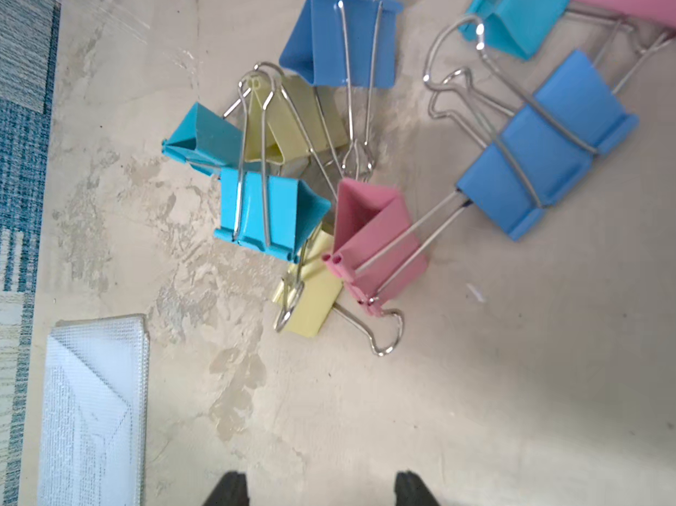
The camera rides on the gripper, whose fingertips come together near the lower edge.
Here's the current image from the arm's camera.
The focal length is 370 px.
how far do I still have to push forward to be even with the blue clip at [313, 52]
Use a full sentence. Projected onto the approach axis, the distance from the fingertips to the blue clip at [313, 52] comes to 10.5 centimetres.
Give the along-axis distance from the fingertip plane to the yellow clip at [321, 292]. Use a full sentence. Along where the gripper points, the separation between its tips and the yellow clip at [321, 292] is 9.8 centimetres.
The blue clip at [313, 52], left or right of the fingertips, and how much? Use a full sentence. The TCP must translate sideways to align with the blue clip at [313, 52], by 0.4 centimetres left.
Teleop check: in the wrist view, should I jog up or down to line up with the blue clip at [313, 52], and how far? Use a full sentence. The vertical component of the blue clip at [313, 52]'s offset from the gripper axis, in the wrist image, is 10.1 centimetres up.
